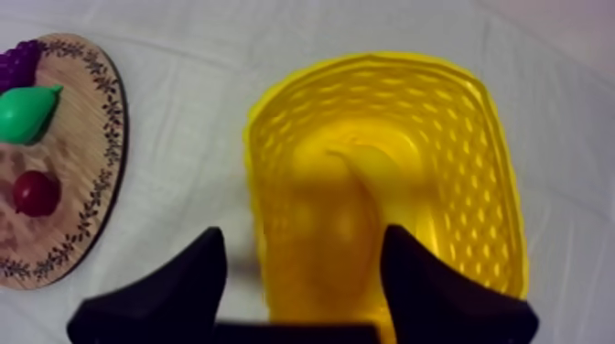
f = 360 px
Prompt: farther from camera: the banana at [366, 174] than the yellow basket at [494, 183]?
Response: Yep.

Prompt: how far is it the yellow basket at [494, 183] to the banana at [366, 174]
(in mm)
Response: Best guess: 116 millimetres.

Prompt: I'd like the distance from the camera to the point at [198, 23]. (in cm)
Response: Roughly 34.1 centimetres from the viewpoint.

